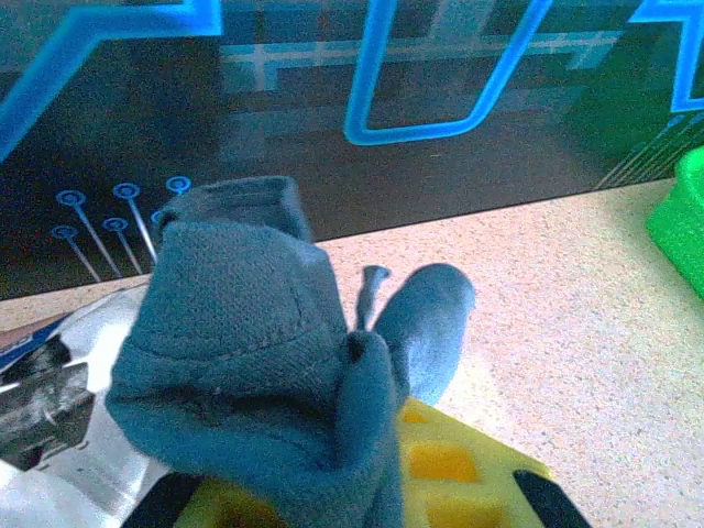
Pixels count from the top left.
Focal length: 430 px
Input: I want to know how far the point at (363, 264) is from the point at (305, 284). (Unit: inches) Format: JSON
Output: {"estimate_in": 15}
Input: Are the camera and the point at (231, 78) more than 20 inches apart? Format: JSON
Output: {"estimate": false}
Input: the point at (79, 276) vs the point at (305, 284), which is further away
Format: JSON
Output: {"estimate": "point at (79, 276)"}
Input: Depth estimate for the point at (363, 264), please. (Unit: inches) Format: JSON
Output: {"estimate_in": 18}
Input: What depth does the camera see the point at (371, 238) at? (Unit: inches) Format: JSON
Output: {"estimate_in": 19}
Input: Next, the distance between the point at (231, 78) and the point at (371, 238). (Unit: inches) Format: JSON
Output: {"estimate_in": 10}
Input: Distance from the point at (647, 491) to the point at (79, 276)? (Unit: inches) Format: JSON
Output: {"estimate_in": 22}
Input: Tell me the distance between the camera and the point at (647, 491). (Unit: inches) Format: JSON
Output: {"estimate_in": 16}
